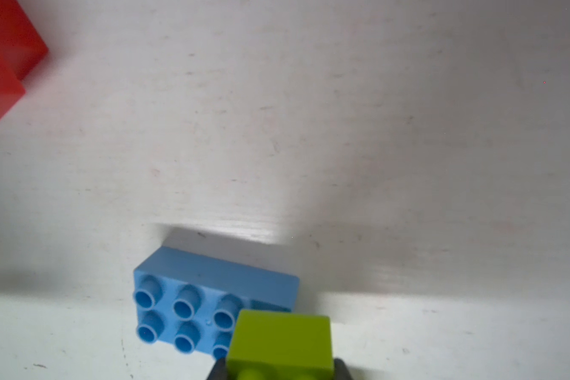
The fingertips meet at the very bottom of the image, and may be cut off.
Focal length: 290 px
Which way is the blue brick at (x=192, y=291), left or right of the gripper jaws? left
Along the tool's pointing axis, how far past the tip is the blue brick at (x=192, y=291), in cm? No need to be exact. 2 cm
